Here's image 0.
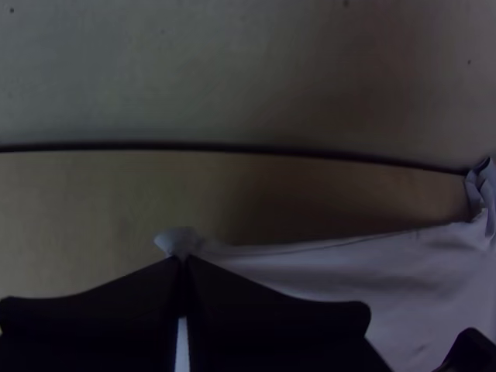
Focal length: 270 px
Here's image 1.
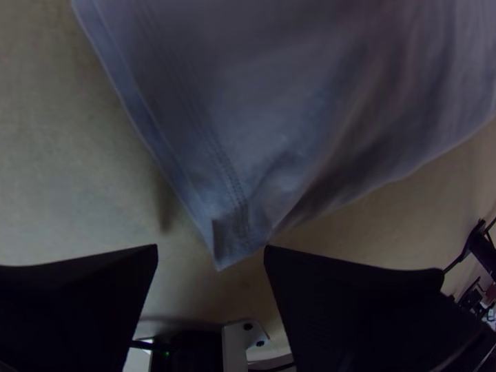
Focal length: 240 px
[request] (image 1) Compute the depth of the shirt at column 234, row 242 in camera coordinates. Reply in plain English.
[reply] I'd say 12.4 cm.
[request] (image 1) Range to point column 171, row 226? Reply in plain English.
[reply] Roughly 11.5 cm from the viewpoint.
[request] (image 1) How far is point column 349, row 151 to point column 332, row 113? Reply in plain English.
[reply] Approximately 2.2 cm.
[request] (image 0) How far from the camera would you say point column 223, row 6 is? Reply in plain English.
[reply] Around 12.1 cm.
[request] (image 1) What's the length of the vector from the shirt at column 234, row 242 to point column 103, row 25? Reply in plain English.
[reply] Looks like 12.2 cm.
